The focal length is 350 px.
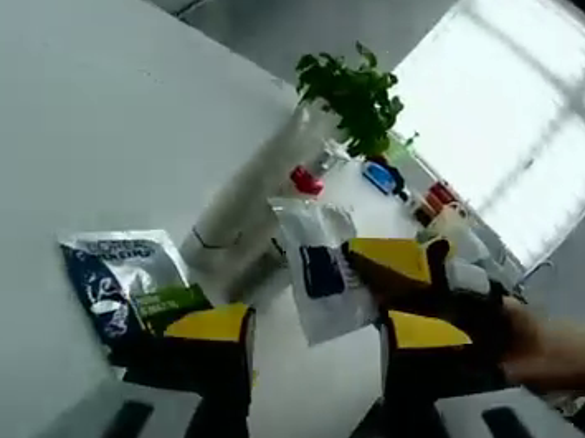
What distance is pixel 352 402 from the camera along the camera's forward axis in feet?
1.091

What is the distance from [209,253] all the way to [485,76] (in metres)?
2.520

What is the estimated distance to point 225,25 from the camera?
3.049 m

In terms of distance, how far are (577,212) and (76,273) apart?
8.614 ft

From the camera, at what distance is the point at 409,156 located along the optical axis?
2402 mm

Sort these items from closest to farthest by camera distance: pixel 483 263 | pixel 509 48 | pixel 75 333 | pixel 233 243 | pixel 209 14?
1. pixel 75 333
2. pixel 483 263
3. pixel 233 243
4. pixel 509 48
5. pixel 209 14

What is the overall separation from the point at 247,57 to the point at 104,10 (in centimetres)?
256.1

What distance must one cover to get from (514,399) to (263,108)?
99.4cm

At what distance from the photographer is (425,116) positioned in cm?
234.9

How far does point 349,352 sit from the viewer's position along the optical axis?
1.307ft

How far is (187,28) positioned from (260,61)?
6.540 ft

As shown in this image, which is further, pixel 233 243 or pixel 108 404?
pixel 233 243

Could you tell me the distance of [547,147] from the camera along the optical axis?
189.7 cm

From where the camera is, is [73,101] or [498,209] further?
[498,209]

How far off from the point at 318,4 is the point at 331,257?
3.099 metres

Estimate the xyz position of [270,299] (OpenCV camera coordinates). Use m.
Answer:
(-0.024, 0.087, 0.368)

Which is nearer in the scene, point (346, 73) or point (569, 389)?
point (569, 389)

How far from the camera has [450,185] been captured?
2288mm

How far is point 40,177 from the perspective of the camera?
0.809 feet

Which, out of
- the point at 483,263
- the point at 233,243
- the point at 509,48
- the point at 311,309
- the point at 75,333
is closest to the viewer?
the point at 311,309

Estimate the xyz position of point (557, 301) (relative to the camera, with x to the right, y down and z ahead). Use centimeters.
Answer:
(178.3, 66.7, 184.8)

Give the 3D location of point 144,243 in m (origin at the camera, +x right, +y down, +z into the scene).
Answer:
(-0.134, 0.026, 0.298)

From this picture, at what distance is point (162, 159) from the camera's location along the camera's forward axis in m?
0.418
